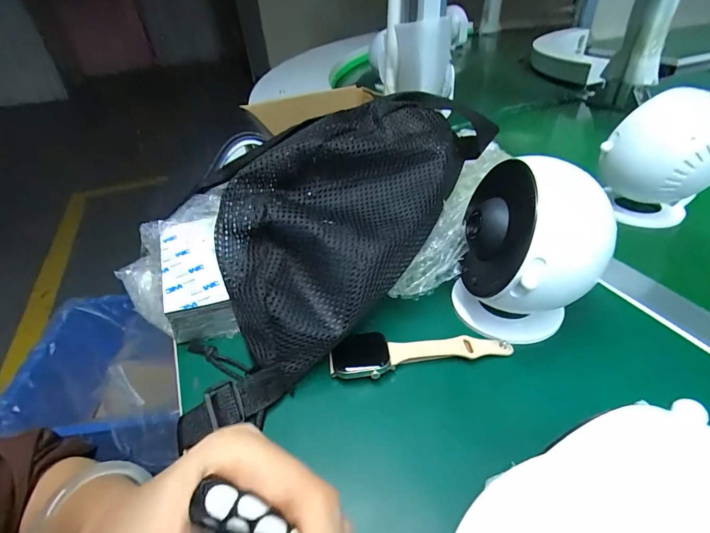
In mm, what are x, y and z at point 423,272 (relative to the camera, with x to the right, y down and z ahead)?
(54, 5, 299)

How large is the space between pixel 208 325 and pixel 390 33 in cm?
45.6

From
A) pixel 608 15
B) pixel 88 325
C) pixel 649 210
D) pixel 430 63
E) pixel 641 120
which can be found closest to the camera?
pixel 641 120

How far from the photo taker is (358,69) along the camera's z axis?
1300 millimetres

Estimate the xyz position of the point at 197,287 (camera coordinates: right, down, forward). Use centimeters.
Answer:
(-12.3, 1.6, 29.6)

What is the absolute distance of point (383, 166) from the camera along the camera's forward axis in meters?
0.287

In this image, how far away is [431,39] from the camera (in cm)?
46.8

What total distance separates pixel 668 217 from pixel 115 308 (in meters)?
1.215

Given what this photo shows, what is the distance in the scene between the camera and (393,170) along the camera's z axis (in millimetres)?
289

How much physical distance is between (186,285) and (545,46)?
48.31 inches

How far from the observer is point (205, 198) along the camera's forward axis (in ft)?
1.213

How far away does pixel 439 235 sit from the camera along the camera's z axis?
1.024 feet

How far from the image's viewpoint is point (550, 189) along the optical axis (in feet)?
0.748

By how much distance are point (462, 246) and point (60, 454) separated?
0.320 metres

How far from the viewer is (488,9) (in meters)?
1.641

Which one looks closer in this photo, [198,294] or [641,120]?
[198,294]

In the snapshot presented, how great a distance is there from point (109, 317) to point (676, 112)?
124.3 cm

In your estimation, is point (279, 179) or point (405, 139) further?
point (405, 139)

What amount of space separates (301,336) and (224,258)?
7.3cm

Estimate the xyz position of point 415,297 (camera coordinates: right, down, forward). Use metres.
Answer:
(0.047, 0.024, 0.291)

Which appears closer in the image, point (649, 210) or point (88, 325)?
point (649, 210)

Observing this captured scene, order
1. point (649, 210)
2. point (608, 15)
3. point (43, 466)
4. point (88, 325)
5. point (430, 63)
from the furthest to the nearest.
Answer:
1. point (608, 15)
2. point (88, 325)
3. point (430, 63)
4. point (649, 210)
5. point (43, 466)

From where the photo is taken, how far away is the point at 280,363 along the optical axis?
24.7 centimetres
